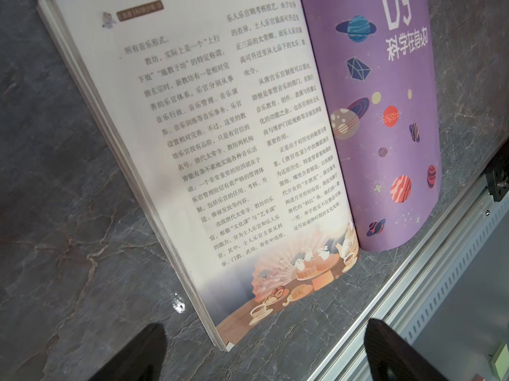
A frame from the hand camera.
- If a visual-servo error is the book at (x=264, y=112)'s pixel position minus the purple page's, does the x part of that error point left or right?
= left
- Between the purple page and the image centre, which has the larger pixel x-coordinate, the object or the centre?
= the object
